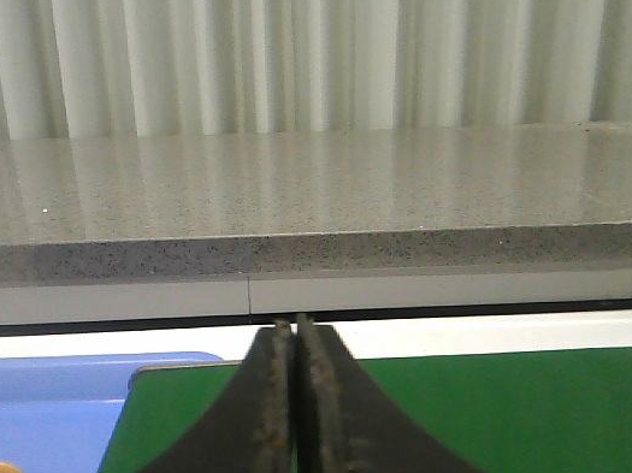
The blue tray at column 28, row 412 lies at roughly 46 cm from the camera.
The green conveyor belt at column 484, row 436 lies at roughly 32 cm from the camera.
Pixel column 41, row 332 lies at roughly 59 cm from the camera.
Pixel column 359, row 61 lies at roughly 107 cm from the camera.
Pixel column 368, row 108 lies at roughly 108 cm from the camera.
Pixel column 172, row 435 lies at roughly 33 cm from the camera.
